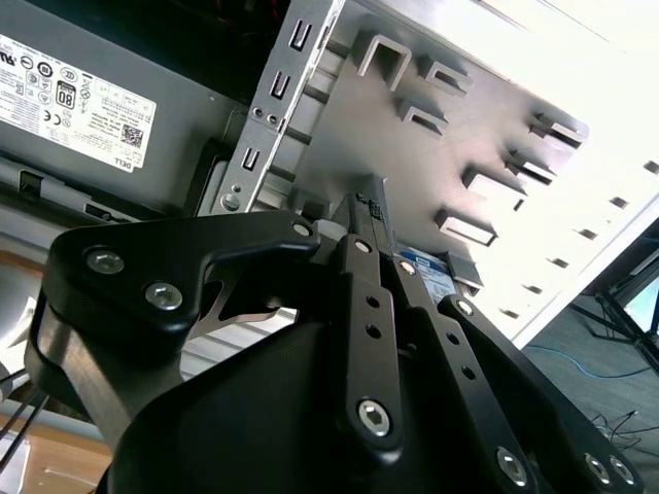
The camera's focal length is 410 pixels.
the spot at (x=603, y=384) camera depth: 172.5 centimeters
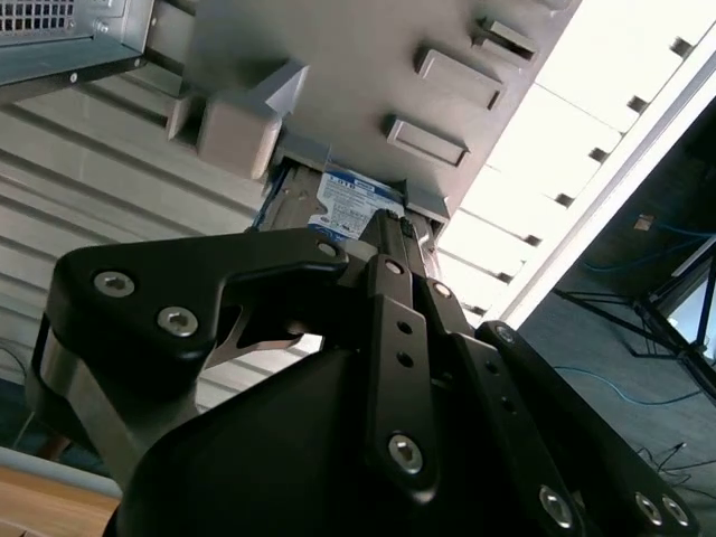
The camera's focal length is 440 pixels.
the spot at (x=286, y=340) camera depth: 11.0 centimeters
